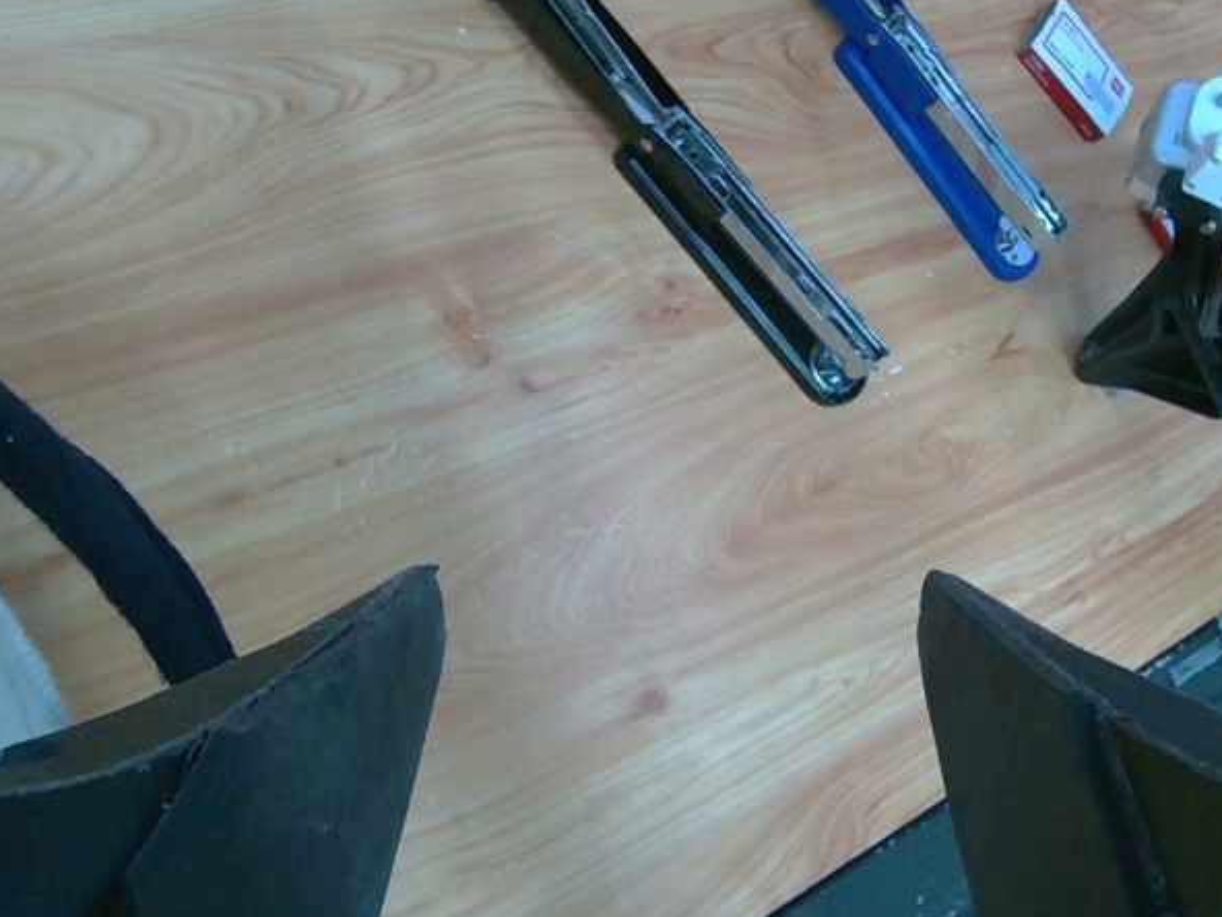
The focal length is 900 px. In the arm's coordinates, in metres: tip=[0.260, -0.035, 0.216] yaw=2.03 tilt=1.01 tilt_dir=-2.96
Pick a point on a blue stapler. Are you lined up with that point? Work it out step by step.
Blue stapler: pixel (995, 201)
Where the gripper would land if it went straight down: (454, 558)
Error right in the picture ~ 0.255 m
Error up in the picture ~ 0.178 m
Picture right, in the arm's axes = (cos(yaw), sin(yaw)) = (cos(2.03), sin(2.03)) = (-0.443, 0.896)
Picture up, in the arm's axes = (-sin(yaw), cos(yaw)) = (-0.896, -0.443)
Move = error right * picture right + error up * picture up = 0.255 * (-0.443, 0.896) + 0.178 * (-0.896, -0.443) = (-0.272, 0.150) m
Goal = tip + move = (0.260, -0.035) + (-0.272, 0.150) = (-0.012, 0.115) m
Distance to move = sqrt((-0.272)**2 + 0.150**2) = 0.311 m
Lined up (within 0.02 m)? 0.311 >= 0.02, so no
